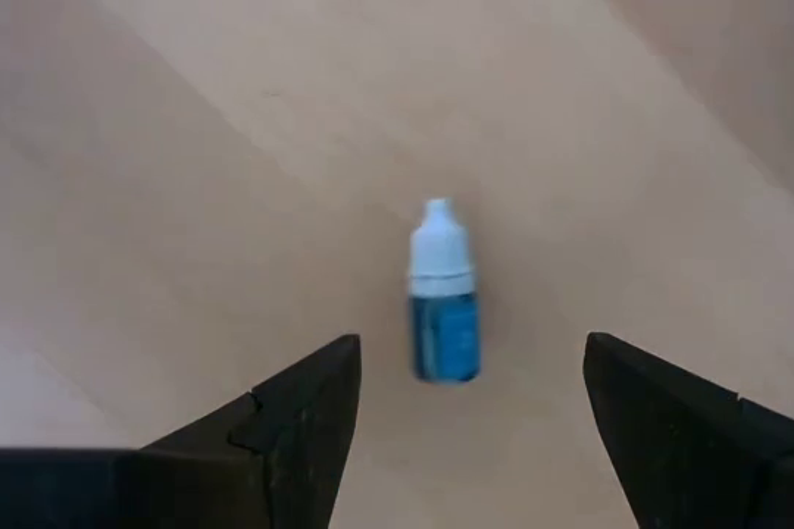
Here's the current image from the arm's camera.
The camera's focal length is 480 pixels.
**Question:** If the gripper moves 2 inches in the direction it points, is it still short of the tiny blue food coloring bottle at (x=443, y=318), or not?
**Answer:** no

